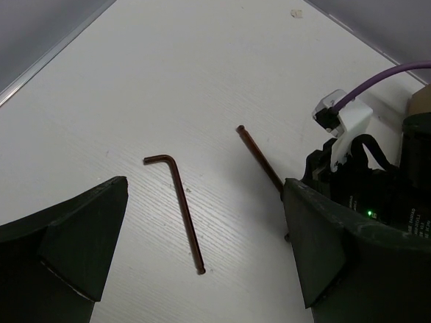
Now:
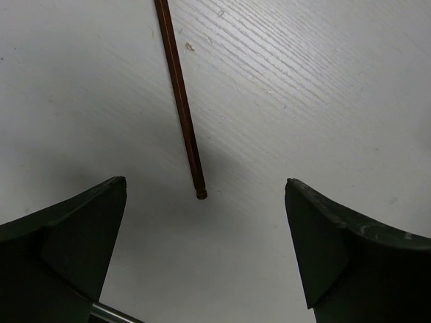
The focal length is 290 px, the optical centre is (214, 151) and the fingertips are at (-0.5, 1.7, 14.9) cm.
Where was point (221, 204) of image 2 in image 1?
[213, 278]
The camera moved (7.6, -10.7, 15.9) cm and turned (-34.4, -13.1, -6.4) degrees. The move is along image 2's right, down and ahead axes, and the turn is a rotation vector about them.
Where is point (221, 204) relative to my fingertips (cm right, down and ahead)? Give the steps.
In image 1: (213, 278)
Lens distortion: small
With the camera's turn undone = (213, 278) rotated by (34.4, 13.1, 6.4) degrees = (276, 99)
Shift in y = 99 - 204 = -105 px
Pixels from centre = 99 - 151 = -52 px
Depth = (focal length * move down - pixels from centre * move ahead) / shift = (290 * (-10.7) - (-52) * 15.9) / (-105) = (-3103 - (-826.8)) / (-105) = -2276.2 / (-105) = 21.7 cm
Right of the camera = (x - centre x) * depth / focal length = (221 - 214) * 21.7 / 290 = 0.5 cm
Down from the camera = (y - centre y) * depth / focal length = (204 - 151) * 21.7 / 290 = 4.0 cm
Offset = (right, down, depth) - fingertips = (0.5, 4.0, 21.7) - (-0.5, 1.7, 14.9) = (1.0, 2.3, 6.8) cm
Between the fingers? no
